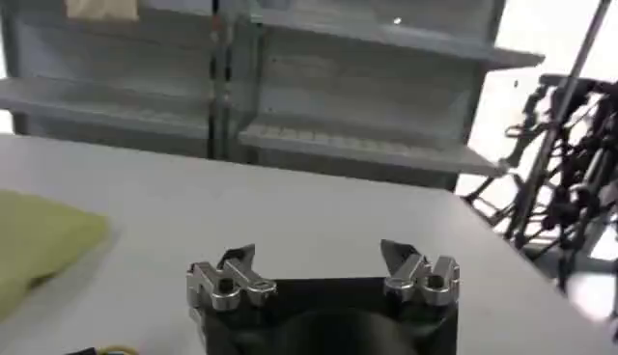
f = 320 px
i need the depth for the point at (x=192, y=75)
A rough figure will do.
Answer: 1.3 m
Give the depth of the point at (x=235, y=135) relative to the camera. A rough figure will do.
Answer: 0.9 m
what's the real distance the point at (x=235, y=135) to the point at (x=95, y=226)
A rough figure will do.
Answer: 0.6 m
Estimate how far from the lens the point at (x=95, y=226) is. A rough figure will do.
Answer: 0.4 m
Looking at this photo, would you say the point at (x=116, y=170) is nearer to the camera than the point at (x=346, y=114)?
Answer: Yes
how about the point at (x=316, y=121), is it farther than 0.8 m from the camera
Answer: Yes
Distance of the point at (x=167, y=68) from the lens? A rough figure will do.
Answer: 1.3 m
